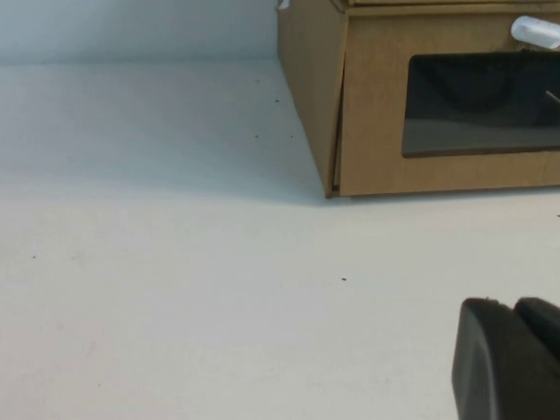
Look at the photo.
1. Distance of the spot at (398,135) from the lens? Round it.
approx. 45 cm
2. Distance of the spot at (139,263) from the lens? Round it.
approx. 41 cm
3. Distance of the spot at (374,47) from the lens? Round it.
approx. 41 cm
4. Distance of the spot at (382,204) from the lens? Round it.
approx. 48 cm
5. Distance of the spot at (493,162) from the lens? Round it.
approx. 48 cm
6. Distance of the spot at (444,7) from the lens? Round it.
approx. 40 cm
